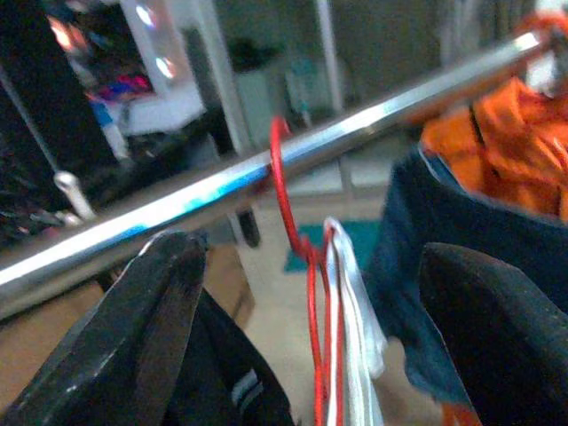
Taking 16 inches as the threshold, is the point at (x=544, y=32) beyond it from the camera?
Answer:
No.
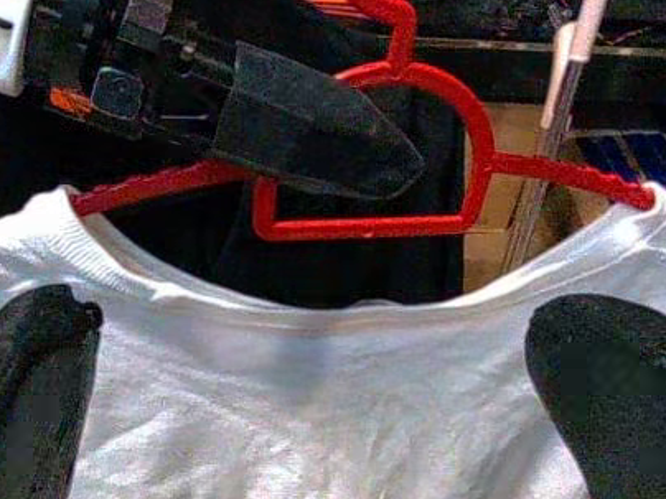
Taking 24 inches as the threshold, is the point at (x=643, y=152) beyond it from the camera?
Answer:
Yes.
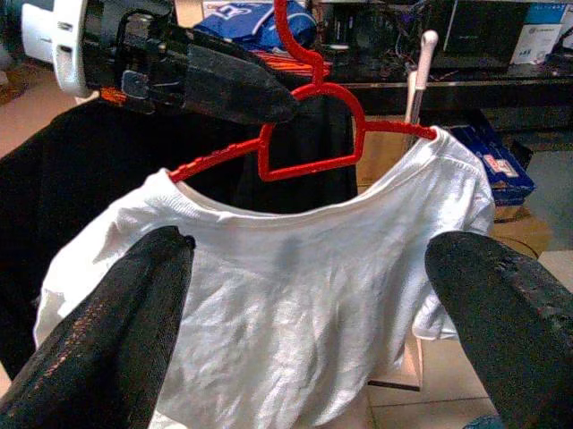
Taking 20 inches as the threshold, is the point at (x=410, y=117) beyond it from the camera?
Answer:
Yes.
